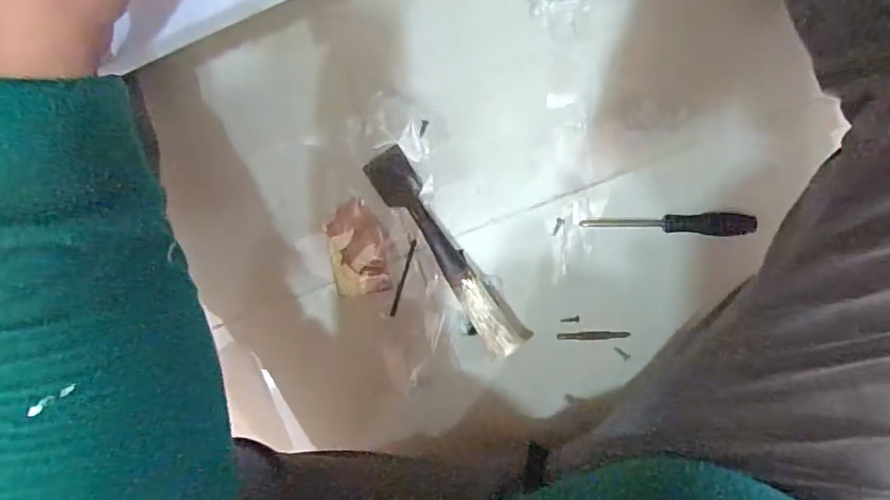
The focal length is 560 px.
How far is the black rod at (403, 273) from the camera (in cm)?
51.7
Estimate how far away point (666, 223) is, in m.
0.471
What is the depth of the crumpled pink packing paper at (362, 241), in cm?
51.4
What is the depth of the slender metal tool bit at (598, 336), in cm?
50.8
